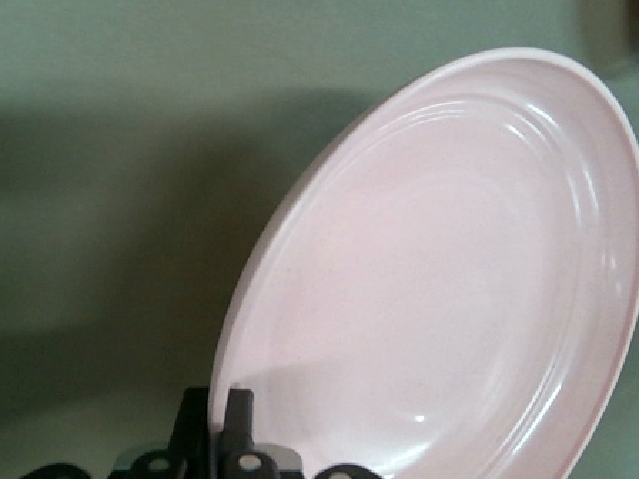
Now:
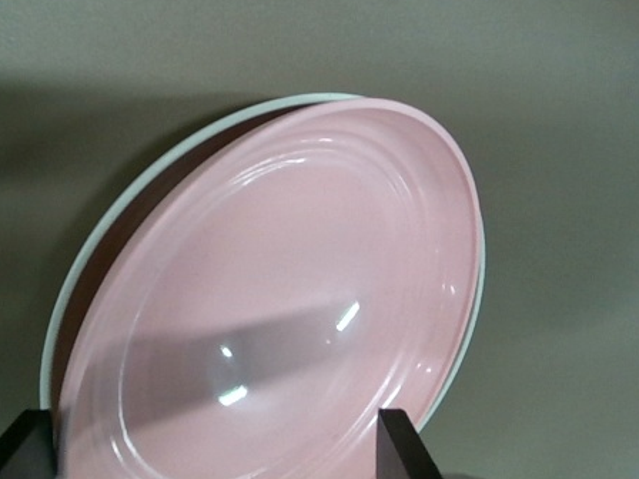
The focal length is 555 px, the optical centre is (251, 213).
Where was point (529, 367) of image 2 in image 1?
hidden
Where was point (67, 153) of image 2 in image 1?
[198, 257]
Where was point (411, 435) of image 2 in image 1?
on the gripper
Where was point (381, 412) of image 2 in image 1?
on the gripper
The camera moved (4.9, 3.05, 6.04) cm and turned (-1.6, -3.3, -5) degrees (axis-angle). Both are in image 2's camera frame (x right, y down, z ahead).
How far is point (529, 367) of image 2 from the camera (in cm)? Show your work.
Match in image 1: hidden, so can't triangulate
Depth ≈ 34.5 cm
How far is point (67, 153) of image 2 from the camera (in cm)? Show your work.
Match in image 1: (198, 257)
Lens distortion: small
With the camera's turn undone = (198, 257) rotated by (1.6, 3.3, 5) degrees = (227, 238)
Shift in x = 227 − 67 = 160 px
Pixels from centre = 227 − 251 = -24 px
Depth = (focal length × move right − pixels from centre × move ahead) / shift = (555 × 4.9 − (-24) × 6.04) / 160 = (2719.5 − (-144.96)) / 160 = 2864.46 / 160 = 17.9 cm
